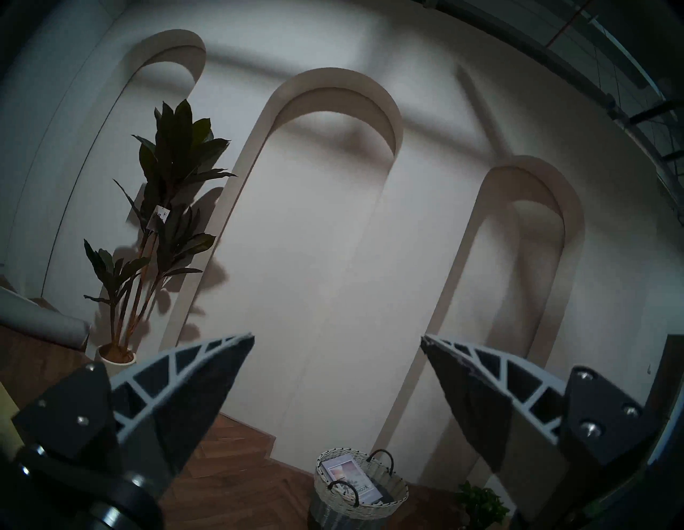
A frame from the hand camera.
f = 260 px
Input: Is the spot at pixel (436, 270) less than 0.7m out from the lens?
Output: no
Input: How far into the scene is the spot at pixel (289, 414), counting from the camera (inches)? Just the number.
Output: 51.5
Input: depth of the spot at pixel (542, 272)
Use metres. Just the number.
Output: 1.547
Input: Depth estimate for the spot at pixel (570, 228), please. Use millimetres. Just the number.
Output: 1502
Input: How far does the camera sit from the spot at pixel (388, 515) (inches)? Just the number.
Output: 33.9
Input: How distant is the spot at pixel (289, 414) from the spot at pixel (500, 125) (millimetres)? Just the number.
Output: 2032
